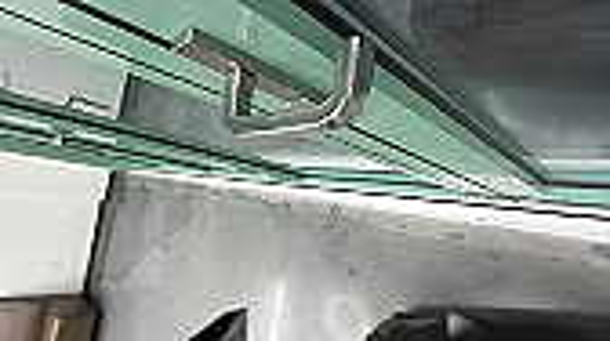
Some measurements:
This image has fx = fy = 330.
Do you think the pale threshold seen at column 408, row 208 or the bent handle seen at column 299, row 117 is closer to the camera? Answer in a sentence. Measured from the camera, the closer of the pale threshold seen at column 408, row 208 and the bent handle seen at column 299, row 117 is the bent handle.
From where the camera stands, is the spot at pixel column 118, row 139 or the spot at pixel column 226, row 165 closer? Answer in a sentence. The nearer to the camera, of the spot at pixel column 118, row 139 and the spot at pixel column 226, row 165, is the spot at pixel column 118, row 139.
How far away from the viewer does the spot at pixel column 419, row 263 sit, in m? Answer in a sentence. The spot at pixel column 419, row 263 lies at roughly 1.217 m from the camera.
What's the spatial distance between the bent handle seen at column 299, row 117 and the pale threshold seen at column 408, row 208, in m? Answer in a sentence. distance from the bent handle seen at column 299, row 117 to the pale threshold seen at column 408, row 208 is roughly 1.173 m
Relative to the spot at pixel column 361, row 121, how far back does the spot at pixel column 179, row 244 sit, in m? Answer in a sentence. The spot at pixel column 179, row 244 is more remote from the camera than the spot at pixel column 361, row 121 by 2.151 m.
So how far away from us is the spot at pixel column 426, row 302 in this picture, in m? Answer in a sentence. In this image, the depth of the spot at pixel column 426, row 302 is roughly 1.168 m.
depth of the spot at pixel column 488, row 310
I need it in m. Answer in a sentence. The spot at pixel column 488, row 310 sits 1.032 m from the camera.
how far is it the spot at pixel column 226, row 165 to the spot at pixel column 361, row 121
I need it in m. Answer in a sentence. The spot at pixel column 226, row 165 and the spot at pixel column 361, row 121 are 0.938 m apart.
